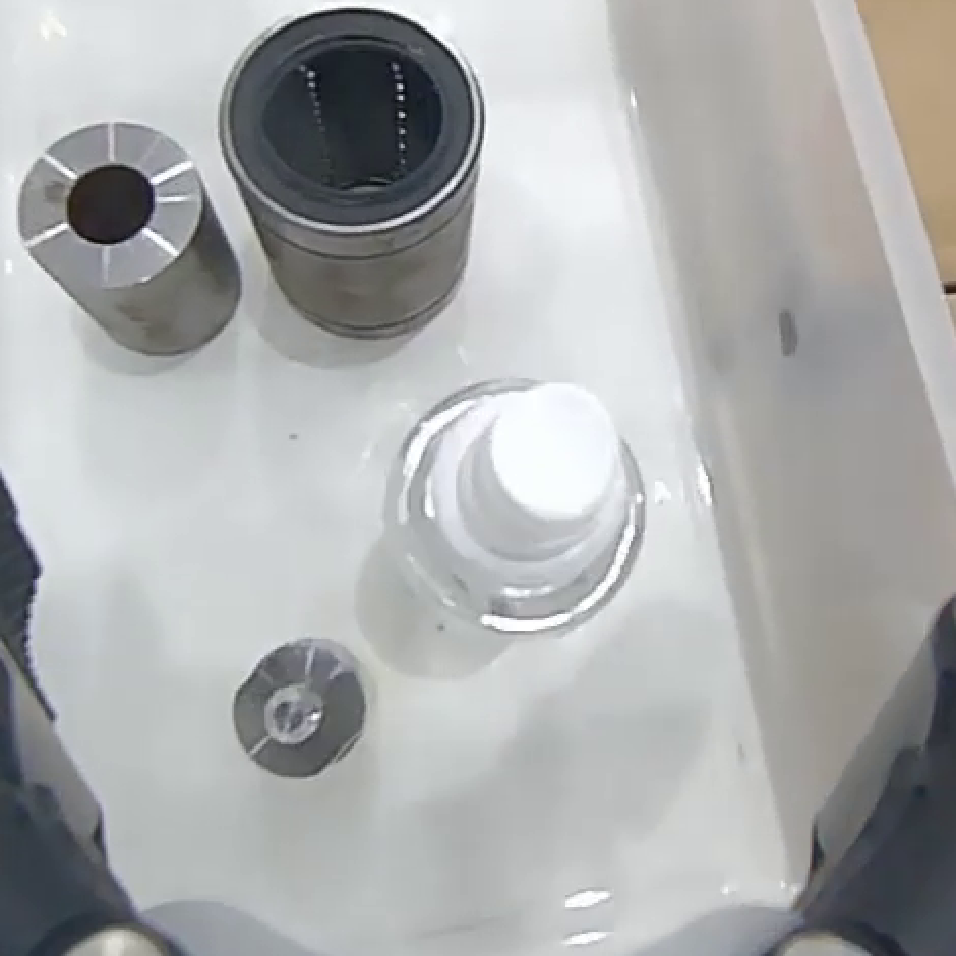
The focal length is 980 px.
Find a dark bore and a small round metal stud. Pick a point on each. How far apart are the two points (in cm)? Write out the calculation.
Dark bore: at (116, 224), depth ~ 21.1 cm
Small round metal stud: at (300, 706), depth ~ 18.0 cm
Gap in the image plane ~ 10.4 cm
Depth gap = 21.1 - 18.0 = 3.1 cm
Distance = sqrt(gap in the image plane**2 + depth gap**2) = sqrt(10.4**2 + 3.1**2) = 10.9 cm
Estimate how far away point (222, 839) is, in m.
0.22
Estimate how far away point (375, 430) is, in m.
0.24
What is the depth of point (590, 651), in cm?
23.3
